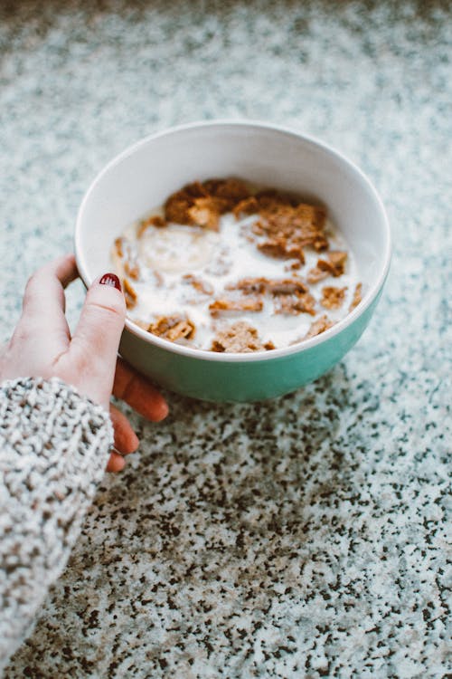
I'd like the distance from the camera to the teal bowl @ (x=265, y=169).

53.4 cm

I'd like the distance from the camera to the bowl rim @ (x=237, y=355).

43.8 cm

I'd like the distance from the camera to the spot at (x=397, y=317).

54.3 cm

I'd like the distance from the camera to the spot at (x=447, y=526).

47.2 cm

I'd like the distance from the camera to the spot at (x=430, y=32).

67.3 cm

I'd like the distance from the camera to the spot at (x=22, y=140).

61.9 cm

